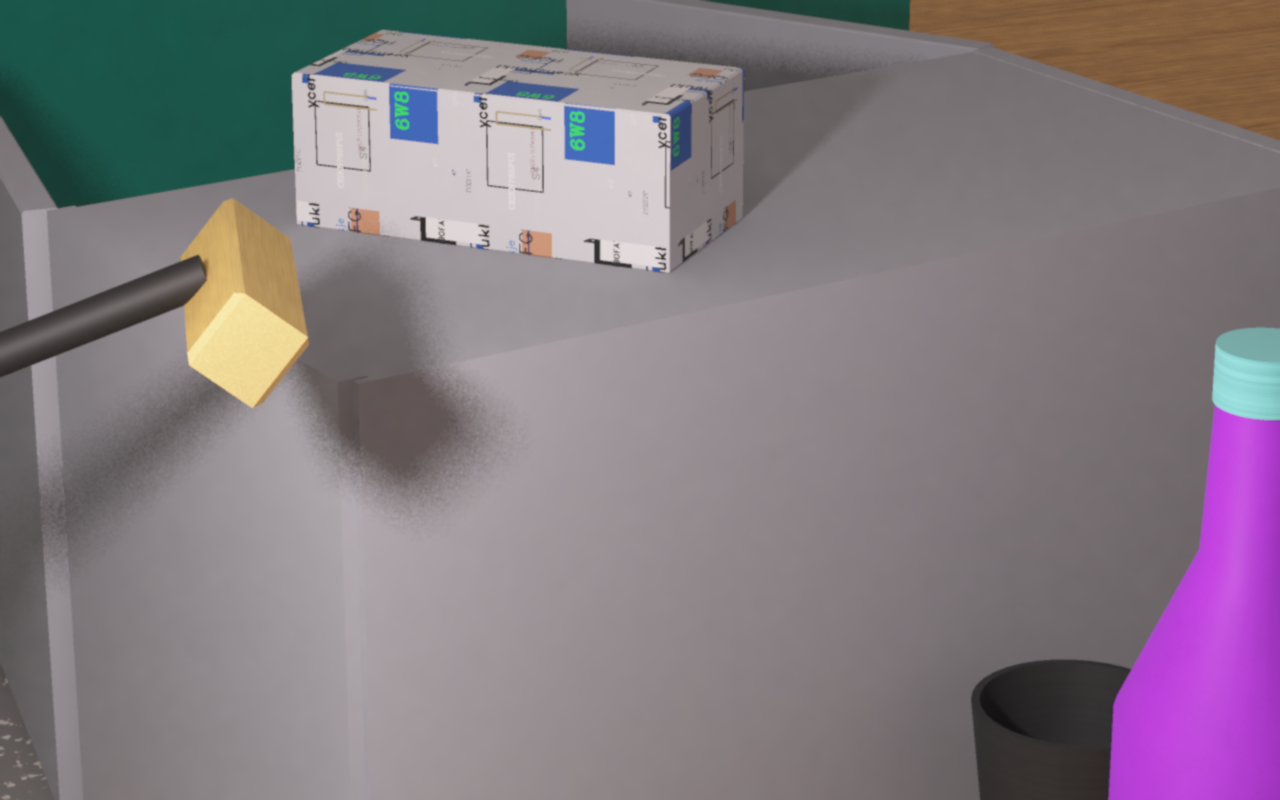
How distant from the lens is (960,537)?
1.23 m

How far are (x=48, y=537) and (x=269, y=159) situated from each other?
620 millimetres

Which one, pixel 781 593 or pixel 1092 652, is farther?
pixel 1092 652

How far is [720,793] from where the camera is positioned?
3.930 ft

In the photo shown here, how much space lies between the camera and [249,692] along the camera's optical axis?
45.84 inches

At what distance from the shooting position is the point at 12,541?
53.87 inches

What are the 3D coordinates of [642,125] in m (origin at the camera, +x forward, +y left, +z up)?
(1.152, -0.001, 0.094)

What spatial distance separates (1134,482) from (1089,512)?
0.075ft

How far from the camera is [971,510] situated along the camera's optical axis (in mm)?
1226

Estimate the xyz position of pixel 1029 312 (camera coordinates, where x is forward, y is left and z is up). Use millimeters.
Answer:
(1213, -140, 32)

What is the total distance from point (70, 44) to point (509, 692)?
2.543 feet

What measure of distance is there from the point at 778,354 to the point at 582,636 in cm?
11.7

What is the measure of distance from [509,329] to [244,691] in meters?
0.17

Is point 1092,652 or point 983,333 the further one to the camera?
point 1092,652

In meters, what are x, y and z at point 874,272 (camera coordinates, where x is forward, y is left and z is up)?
(1.169, -0.081, 0.044)

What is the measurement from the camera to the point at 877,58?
4.896ft

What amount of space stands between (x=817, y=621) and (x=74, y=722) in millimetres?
307

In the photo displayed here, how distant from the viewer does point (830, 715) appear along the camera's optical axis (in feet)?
3.99

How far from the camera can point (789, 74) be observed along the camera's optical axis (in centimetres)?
151.9

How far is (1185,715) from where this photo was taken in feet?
3.15
